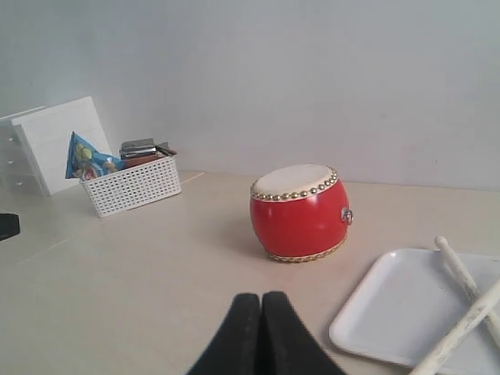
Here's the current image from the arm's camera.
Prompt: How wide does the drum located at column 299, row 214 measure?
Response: 13.5 centimetres

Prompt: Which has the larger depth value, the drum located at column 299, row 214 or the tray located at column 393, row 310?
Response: The drum

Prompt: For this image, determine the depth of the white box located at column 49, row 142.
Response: 132.1 centimetres

